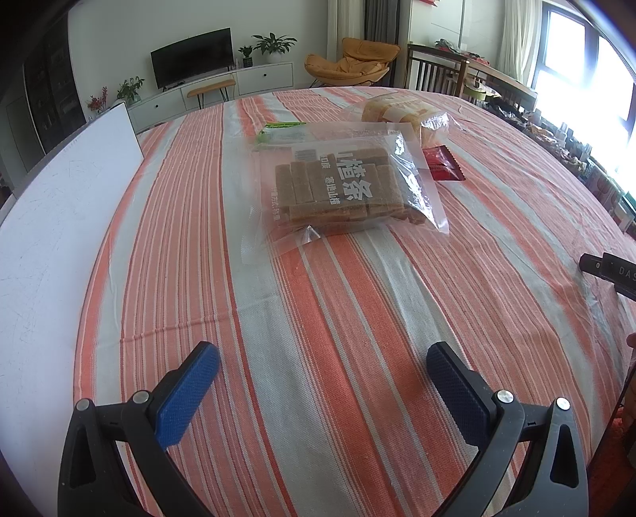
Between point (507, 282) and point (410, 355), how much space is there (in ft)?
0.31

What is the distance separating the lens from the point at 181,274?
0.14 metres

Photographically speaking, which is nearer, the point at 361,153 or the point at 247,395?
the point at 247,395

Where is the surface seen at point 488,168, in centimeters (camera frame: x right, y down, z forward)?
(20.7, -13.0, 22.9)

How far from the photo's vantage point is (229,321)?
0.397ft

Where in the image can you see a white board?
(60, 223)

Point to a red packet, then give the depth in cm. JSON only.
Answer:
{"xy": [443, 163], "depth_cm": 17.6}

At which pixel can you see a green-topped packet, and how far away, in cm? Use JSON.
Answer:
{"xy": [278, 129], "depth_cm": 23.9}

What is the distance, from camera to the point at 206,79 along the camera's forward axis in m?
1.66

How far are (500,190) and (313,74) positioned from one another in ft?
6.38

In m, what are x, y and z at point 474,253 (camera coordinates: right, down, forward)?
(0.107, -0.014, 0.147)

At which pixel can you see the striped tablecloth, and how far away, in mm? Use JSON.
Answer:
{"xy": [358, 318], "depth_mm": 122}

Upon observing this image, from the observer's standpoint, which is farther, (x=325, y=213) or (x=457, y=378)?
(x=325, y=213)

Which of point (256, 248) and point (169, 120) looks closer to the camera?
point (256, 248)

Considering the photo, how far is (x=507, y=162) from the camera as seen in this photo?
25.2 cm

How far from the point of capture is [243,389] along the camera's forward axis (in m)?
0.10

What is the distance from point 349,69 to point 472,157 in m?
1.92

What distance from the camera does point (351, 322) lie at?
121 mm

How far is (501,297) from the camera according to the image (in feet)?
0.41

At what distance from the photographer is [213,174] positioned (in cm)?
20.8

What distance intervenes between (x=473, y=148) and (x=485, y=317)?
0.901ft
